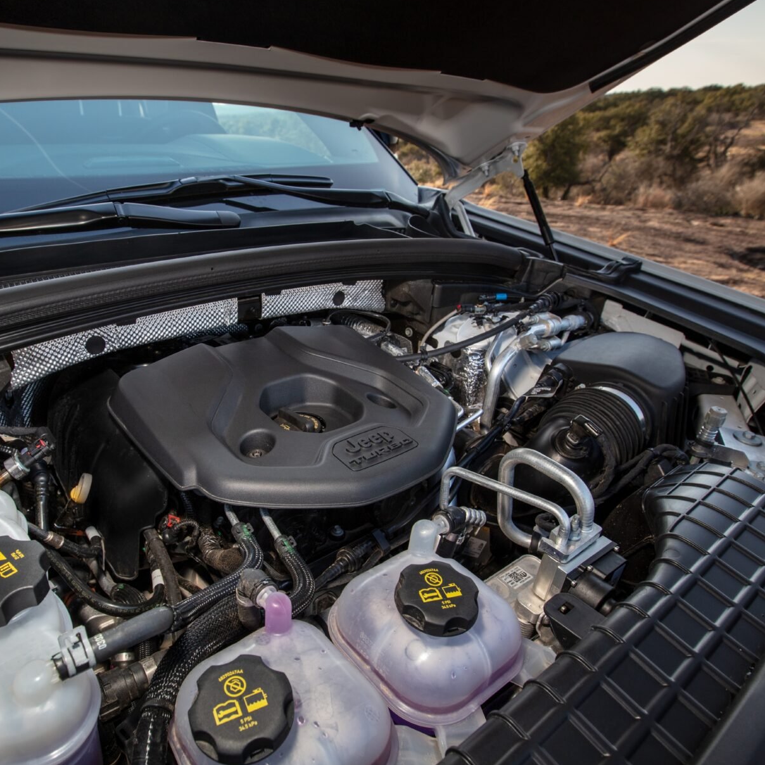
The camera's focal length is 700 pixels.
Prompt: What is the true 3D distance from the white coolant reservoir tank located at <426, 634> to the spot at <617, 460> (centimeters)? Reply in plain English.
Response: Going straight from the white coolant reservoir tank located at <426, 634> to the spot at <617, 460> covers 47 centimeters.

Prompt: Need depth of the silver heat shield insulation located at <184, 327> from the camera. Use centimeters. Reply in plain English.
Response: The silver heat shield insulation located at <184, 327> has a depth from the camera of 99 centimeters.

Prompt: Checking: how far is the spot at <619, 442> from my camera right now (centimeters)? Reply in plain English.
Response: The camera is separated from the spot at <619, 442> by 97 centimeters.

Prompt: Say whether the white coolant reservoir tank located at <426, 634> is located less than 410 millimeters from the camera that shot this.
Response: No.

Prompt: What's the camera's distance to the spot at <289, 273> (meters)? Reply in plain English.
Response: From the lens, the spot at <289, 273> is about 1.04 meters away.

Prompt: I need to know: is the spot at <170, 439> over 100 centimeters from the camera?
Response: No.

